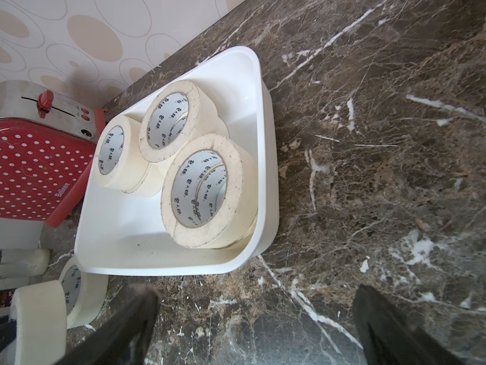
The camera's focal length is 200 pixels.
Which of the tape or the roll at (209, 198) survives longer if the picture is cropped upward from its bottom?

the tape

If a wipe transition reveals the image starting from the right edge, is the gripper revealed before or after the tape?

before

